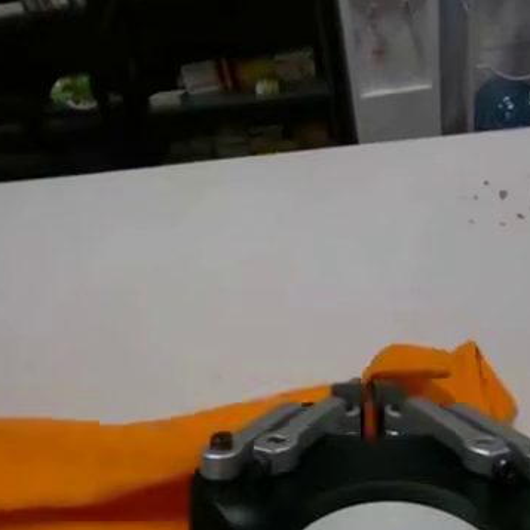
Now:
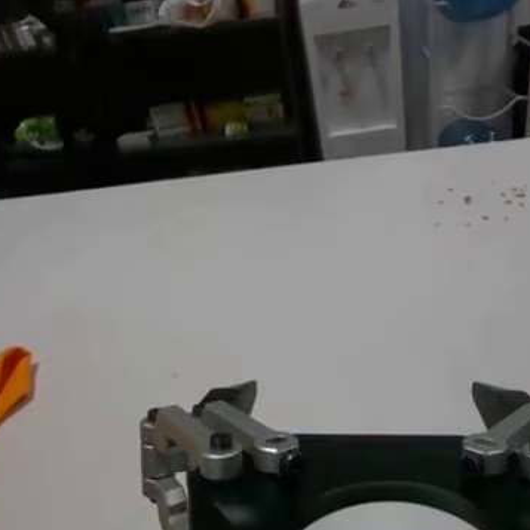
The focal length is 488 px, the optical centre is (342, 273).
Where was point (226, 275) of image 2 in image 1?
[264, 270]
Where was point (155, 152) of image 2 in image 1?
[186, 110]
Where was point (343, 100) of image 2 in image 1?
[377, 59]
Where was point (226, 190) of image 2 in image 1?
[261, 175]
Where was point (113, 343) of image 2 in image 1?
[161, 337]
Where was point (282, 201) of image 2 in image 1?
[317, 189]
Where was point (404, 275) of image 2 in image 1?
[437, 277]
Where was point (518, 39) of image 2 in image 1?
out of view
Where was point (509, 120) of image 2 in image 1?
out of view
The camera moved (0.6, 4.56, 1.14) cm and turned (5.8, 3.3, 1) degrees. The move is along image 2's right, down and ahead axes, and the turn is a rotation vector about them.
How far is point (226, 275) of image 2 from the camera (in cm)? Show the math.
Match in image 1: (264, 270)
Lens distortion: small
Corrected for the turn = (264, 270) rotated by (-5.8, -3.3, -1) degrees = (235, 321)
Parallax in y = 321 - 275 = 46 px
Pixels from centre = 321 - 273 = 48 px
Depth = (focal length × move down - pixels from centre × move ahead) / parallax = (488 × 4.56 - 48 × 1.14) / 46 = (2225.28 - 54.72) / 46 = 2170.56 / 46 = 47.2 cm
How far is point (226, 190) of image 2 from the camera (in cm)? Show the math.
Match in image 1: (261, 175)
Lens distortion: small
Corrected for the turn = (261, 175) rotated by (-5.8, -3.3, -1) degrees = (232, 226)
Parallax in y = 226 - 190 = 36 px
Pixels from centre = 226 - 273 = -47 px
Depth = (focal length × move down - pixels from centre × move ahead) / parallax = (488 × 4.56 - (-47) × 1.14) / 36 = (2225.28 - (-53.58)) / 36 = 2278.86 / 36 = 63.3 cm
